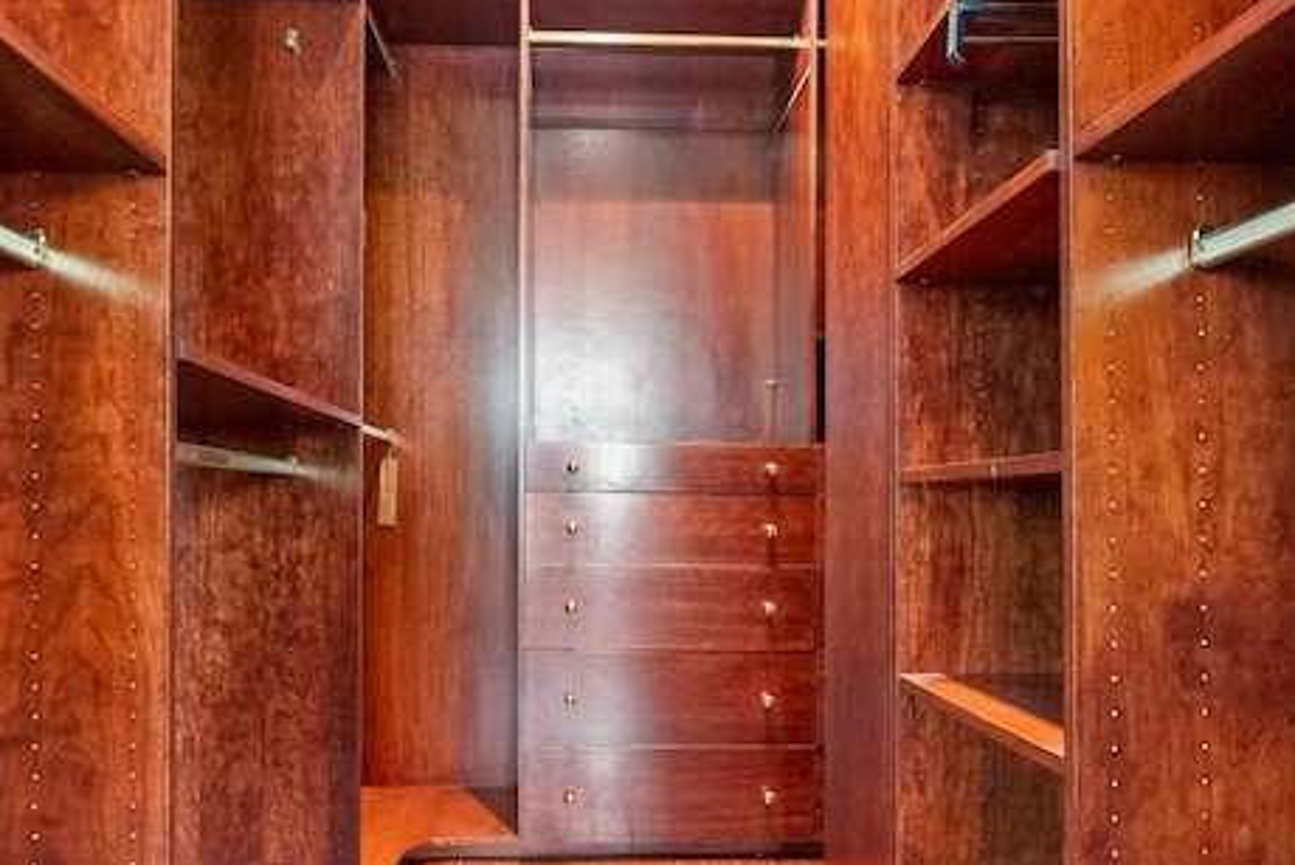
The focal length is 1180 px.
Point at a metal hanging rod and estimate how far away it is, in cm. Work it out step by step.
Location: (671, 40)
Endpoints: (527, 38), (820, 43)
Size in the image = sqrt((820 - 527)^2 + (43 - 38)^2) = 293 px
True size ≈ 76.5 cm
Distance = focal length * true size / size in the image = 1180 * 76.5 / 293 = 308.1 cm
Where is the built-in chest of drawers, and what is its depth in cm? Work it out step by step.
Location: (671, 646)
Endpoints: (668, 846), (674, 446)
Size in the image = sqrt((674 - 668)^2 + (846 - 446)^2) = 400 px
True size ≈ 99.6 cm
Distance = focal length * true size / size in the image = 1180 * 99.6 / 400 = 293.8 cm
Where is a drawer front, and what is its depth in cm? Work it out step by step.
Location: (668, 798)
Endpoints: (522, 798), (817, 798)
Size in the image = 817 - 522 = 295 px
True size ≈ 73.9 cm
Distance = focal length * true size / size in the image = 1180 * 73.9 / 295 = 295.6 cm
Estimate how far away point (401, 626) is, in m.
3.373
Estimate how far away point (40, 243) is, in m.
1.531
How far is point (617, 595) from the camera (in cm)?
294.3
